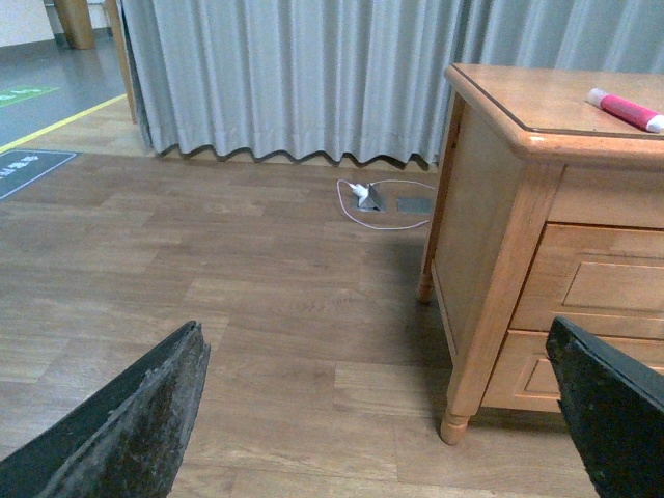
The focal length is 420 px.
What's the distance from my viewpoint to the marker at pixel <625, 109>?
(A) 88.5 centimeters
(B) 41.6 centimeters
B

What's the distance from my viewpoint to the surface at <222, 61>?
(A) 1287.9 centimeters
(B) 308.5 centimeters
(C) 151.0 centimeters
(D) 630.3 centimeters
C

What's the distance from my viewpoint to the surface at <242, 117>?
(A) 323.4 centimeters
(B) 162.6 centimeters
B

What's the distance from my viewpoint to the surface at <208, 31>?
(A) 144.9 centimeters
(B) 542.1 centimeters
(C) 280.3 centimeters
A

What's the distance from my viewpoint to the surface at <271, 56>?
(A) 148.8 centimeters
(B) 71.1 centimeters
A

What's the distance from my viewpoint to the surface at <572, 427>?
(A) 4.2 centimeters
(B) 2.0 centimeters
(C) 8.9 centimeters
C

